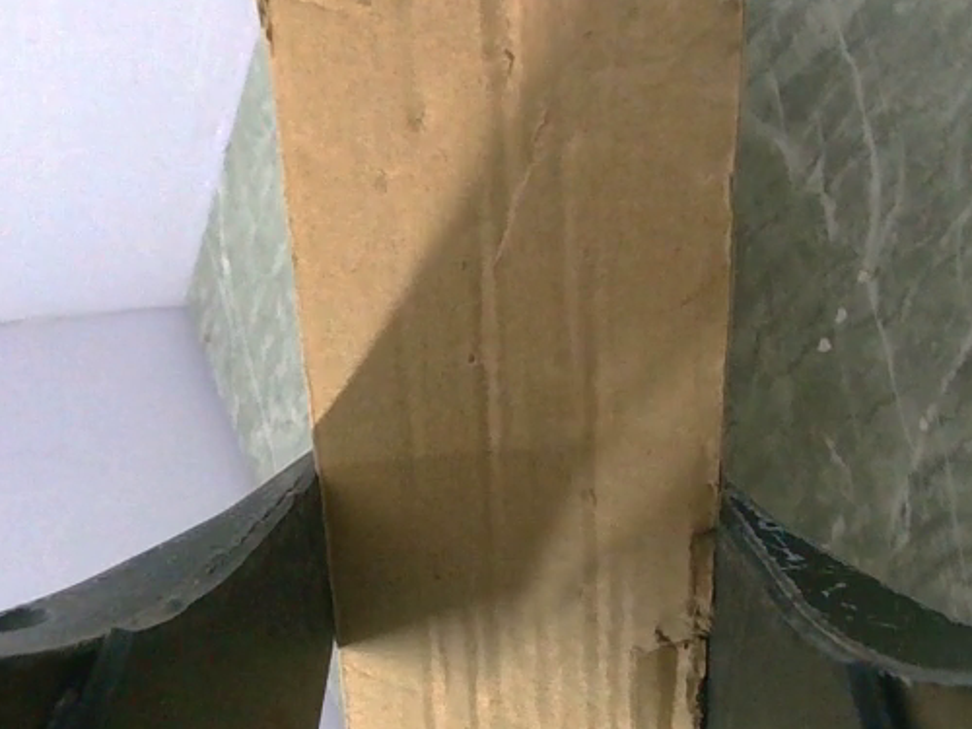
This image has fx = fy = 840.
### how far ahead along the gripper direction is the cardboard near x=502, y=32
1.2 cm

